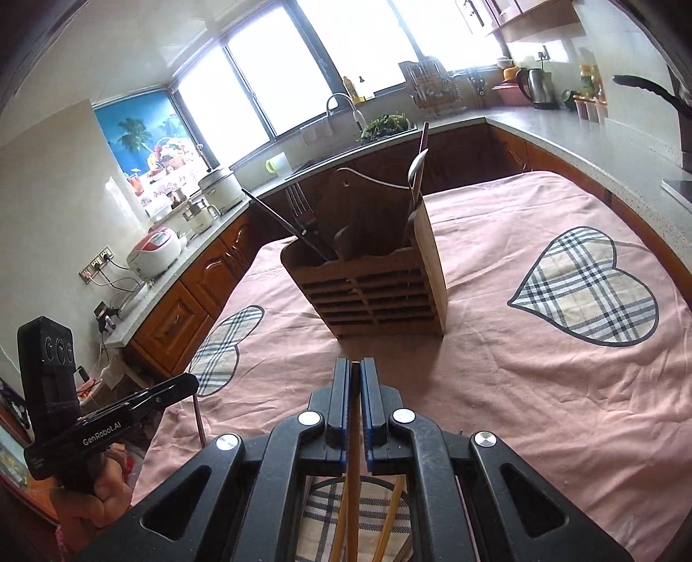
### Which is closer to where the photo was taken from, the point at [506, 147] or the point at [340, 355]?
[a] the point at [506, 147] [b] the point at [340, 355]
b

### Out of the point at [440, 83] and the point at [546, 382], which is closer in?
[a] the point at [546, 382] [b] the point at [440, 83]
a

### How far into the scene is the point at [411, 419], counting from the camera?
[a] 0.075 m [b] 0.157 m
a

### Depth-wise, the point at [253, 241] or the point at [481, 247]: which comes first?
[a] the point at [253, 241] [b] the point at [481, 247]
b

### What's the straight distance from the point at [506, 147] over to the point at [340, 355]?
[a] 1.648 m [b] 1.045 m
b

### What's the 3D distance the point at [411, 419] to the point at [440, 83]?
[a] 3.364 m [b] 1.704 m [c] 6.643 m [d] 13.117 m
b

